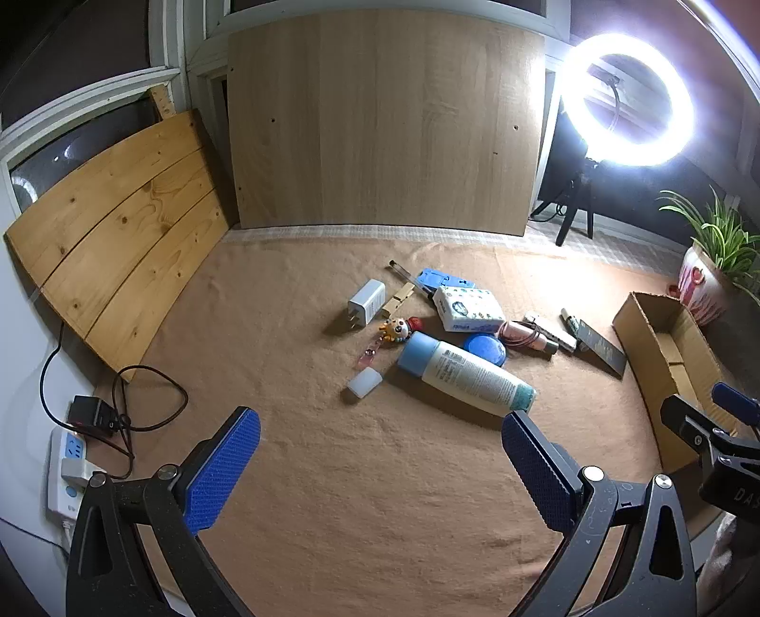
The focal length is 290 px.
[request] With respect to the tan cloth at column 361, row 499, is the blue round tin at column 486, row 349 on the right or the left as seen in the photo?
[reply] Right
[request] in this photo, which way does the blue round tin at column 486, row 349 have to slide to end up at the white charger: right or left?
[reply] Left
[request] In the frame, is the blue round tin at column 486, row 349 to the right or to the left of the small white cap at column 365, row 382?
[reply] Right
